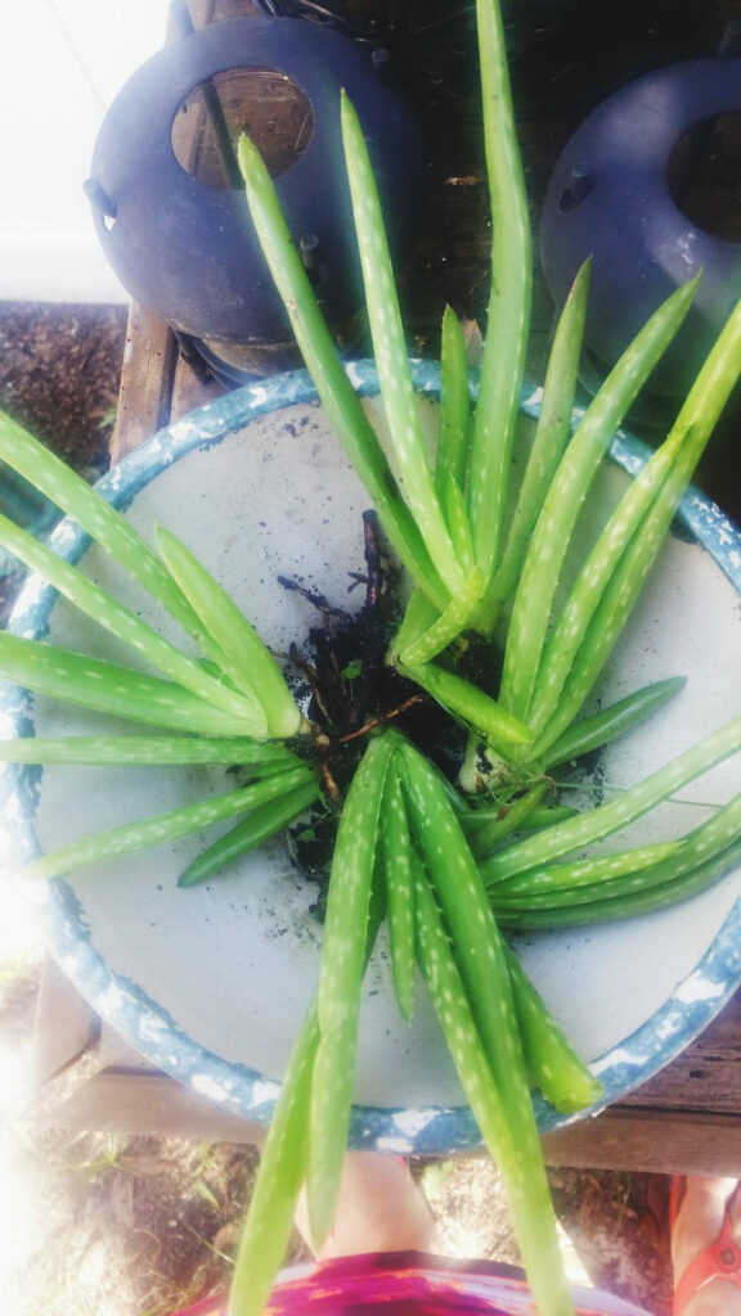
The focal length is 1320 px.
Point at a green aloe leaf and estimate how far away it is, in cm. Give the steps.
Pixel: (342, 981)
Edges: (315, 1245), (375, 740)
Size in the image = √((375 - 315)² + (1245 - 740)²) = 509 px
Physical size ≈ 25.0 cm
Depth = focal length · physical size / size in the image = 1320 · 25.0 / 509 = 64.8 cm
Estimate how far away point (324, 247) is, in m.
0.866
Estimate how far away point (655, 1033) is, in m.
0.691
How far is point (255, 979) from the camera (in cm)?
77.5
